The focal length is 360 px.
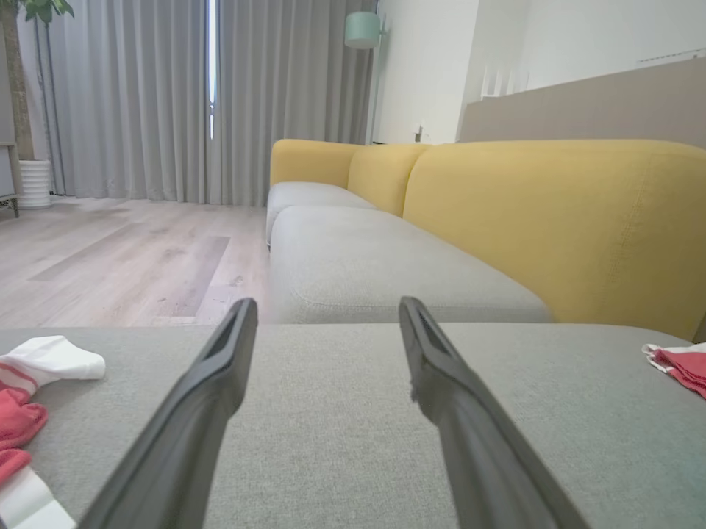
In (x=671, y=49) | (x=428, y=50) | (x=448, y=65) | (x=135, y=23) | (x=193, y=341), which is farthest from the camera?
(x=135, y=23)

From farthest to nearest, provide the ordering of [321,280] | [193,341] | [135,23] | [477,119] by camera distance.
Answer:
[135,23], [477,119], [321,280], [193,341]

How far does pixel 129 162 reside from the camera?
3224mm

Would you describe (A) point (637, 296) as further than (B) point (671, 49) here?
No

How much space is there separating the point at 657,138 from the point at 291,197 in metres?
1.455

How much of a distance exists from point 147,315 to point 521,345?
1177mm

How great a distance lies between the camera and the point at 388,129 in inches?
117.81

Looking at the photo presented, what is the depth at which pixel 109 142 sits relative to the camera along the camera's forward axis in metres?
3.137

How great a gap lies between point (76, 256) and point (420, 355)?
209.8 centimetres

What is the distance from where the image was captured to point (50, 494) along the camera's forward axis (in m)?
0.187

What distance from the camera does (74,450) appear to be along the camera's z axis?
22.2 centimetres

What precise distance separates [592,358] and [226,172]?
3515mm

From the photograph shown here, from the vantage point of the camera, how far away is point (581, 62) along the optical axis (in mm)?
1505

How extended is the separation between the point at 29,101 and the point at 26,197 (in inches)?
38.29

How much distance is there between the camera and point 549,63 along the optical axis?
167.0 cm

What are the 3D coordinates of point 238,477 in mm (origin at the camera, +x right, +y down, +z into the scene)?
(-74, 139, 220)

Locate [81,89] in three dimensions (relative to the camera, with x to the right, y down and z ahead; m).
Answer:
(-2.368, -1.546, 2.974)

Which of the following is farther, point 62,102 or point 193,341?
point 62,102

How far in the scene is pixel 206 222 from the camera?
8.753 feet

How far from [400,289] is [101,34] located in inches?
146.96

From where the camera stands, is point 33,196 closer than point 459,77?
No

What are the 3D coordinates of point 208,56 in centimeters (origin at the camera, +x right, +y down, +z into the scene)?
(-128.6, -186.3, 316.0)

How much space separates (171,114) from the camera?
3.209 meters
